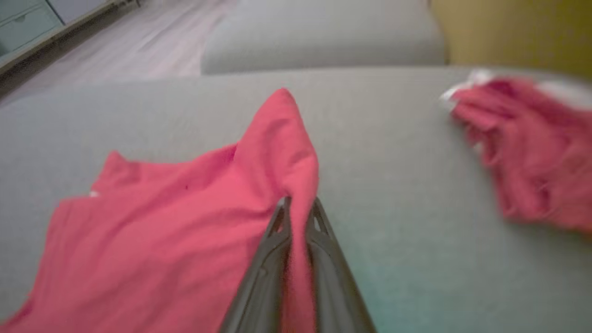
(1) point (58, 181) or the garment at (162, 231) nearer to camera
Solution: the garment at (162, 231)
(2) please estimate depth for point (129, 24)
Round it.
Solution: about 191 cm
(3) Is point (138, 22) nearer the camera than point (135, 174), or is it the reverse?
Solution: point (135, 174)
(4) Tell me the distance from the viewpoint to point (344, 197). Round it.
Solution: about 18 cm
